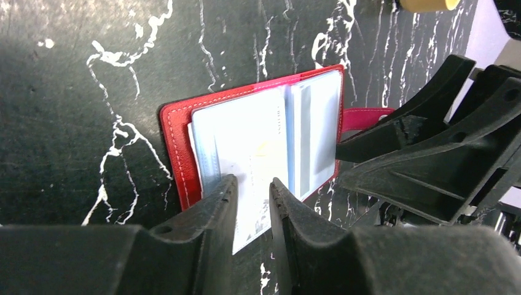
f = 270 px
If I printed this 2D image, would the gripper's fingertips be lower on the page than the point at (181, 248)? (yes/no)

No

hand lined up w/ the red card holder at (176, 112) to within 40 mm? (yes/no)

No

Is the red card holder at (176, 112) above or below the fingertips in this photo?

Above

